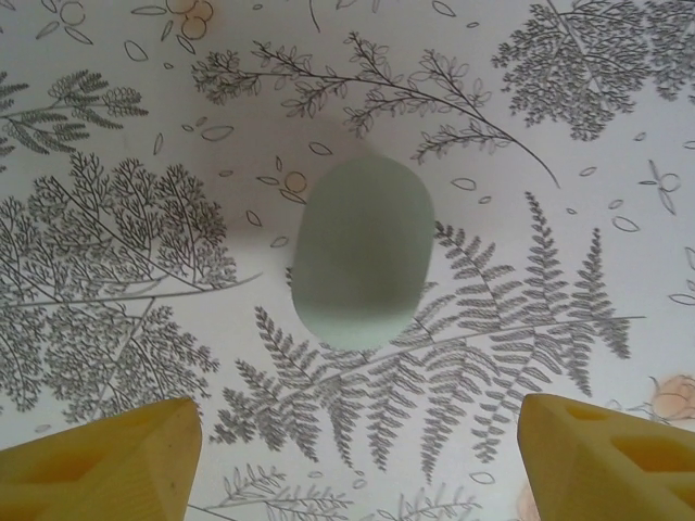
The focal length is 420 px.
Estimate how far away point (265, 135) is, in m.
0.147
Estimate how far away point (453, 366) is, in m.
0.155
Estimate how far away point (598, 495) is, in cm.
6.5
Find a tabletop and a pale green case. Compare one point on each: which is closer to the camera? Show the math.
Tabletop: pixel (608, 130), depth: about 14.7 cm
Pale green case: pixel (364, 252), depth: about 12.6 cm
Depths: 12.6 < 14.7
Closer: pale green case
